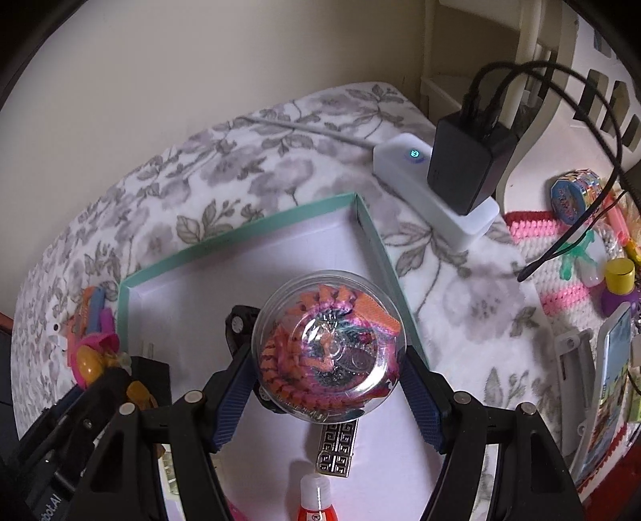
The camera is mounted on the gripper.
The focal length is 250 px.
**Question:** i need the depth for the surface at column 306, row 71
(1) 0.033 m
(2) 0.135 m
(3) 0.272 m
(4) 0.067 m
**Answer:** 3

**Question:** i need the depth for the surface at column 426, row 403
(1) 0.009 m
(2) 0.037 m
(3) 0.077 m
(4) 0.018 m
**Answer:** 3

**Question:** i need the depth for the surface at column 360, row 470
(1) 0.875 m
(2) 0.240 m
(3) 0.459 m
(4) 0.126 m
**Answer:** 4

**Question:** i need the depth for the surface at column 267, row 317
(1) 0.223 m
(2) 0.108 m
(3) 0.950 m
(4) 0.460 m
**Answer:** 2

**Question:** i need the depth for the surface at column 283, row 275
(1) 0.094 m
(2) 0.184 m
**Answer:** 2

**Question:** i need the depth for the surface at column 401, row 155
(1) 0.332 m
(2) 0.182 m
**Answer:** 2

